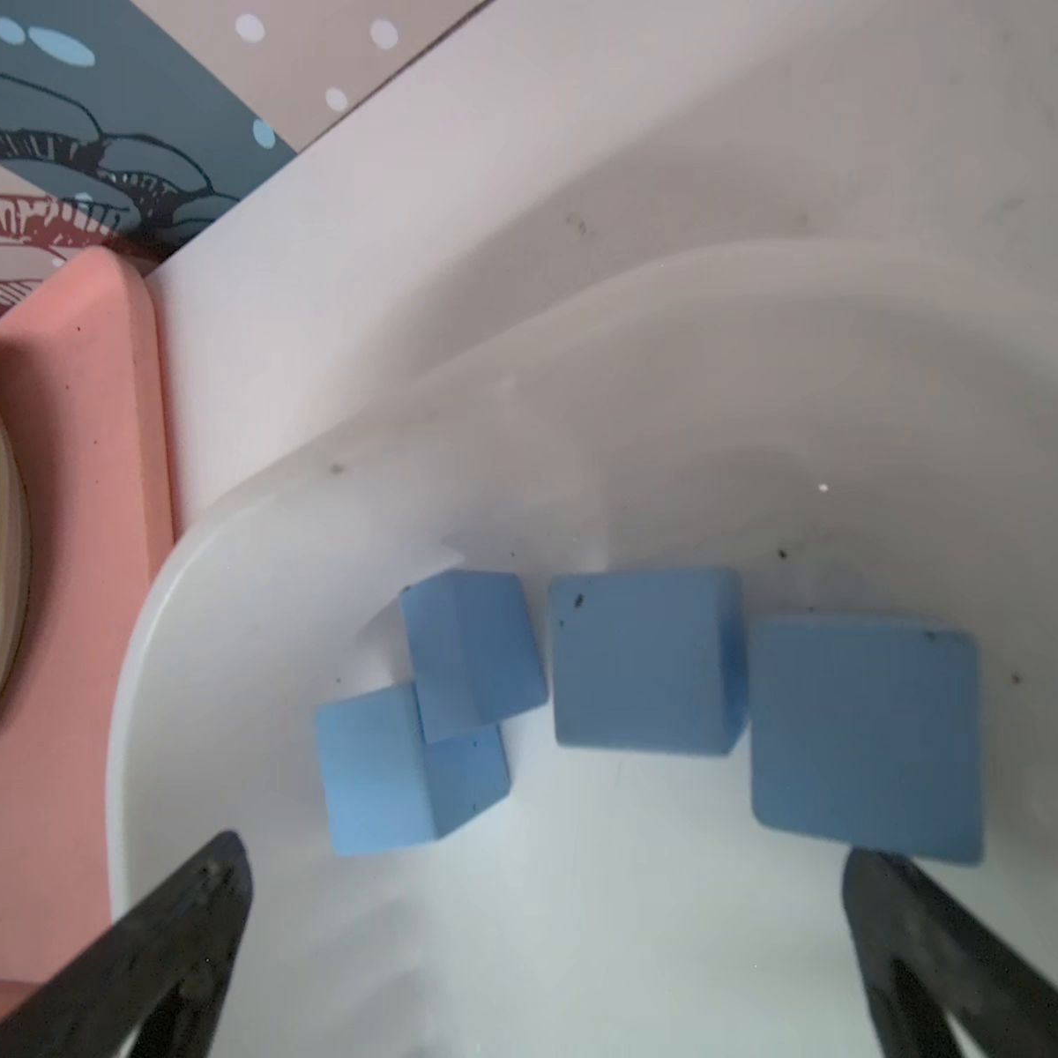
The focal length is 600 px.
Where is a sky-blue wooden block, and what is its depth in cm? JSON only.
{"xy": [402, 787], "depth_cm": 12.2}
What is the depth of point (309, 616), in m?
0.13
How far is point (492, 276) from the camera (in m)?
0.16
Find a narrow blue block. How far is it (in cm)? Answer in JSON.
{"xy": [866, 689], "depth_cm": 8.8}
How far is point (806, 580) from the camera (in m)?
0.12
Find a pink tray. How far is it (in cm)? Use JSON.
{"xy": [8, 843], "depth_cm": 24.7}
